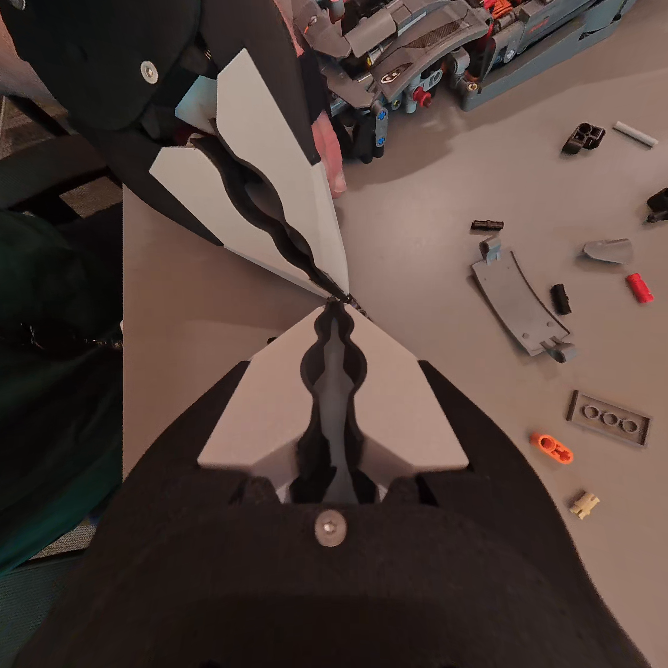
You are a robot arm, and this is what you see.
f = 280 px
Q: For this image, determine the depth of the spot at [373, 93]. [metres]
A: Roughly 0.154m.
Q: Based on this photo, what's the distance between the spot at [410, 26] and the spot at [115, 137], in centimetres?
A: It comes to 15.3cm.
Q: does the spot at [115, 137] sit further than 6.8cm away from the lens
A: yes
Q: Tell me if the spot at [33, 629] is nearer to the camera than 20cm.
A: no
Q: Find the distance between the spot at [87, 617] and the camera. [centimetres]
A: I'd estimate 4.0cm.
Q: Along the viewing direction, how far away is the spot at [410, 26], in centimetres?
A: Somewhere near 14.4cm.
